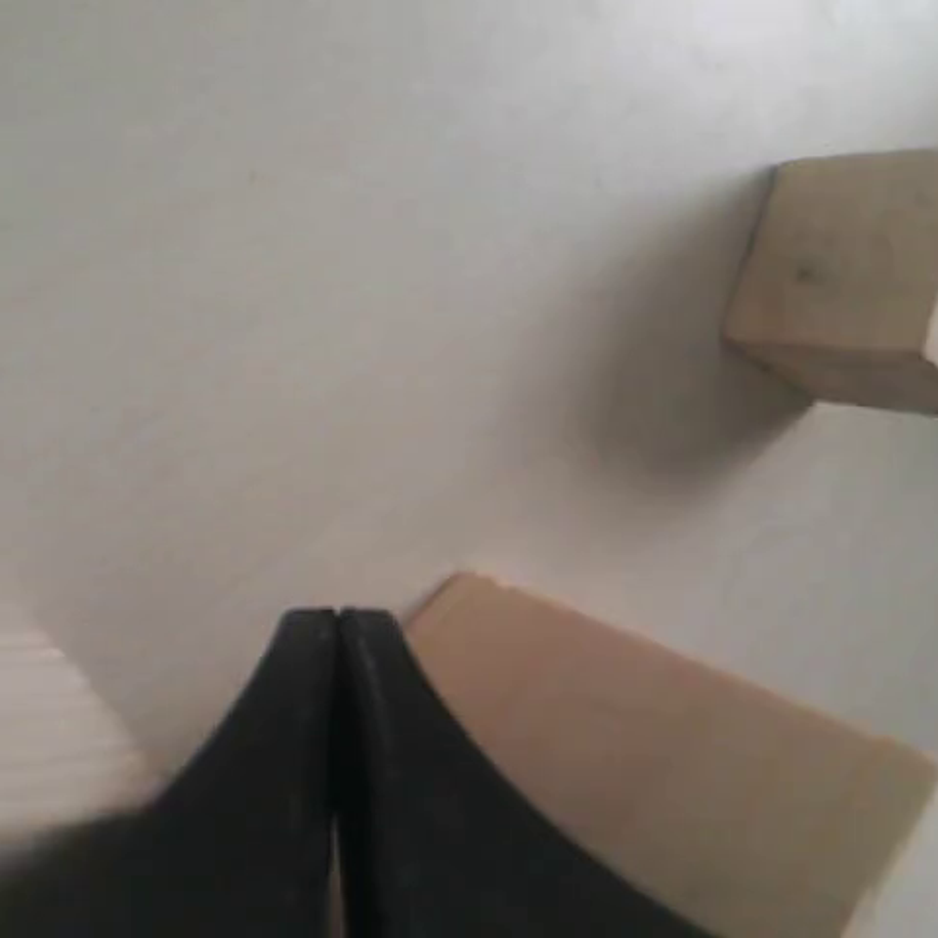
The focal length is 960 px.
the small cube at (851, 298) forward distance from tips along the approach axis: 7.4 centimetres
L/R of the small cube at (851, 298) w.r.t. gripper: right
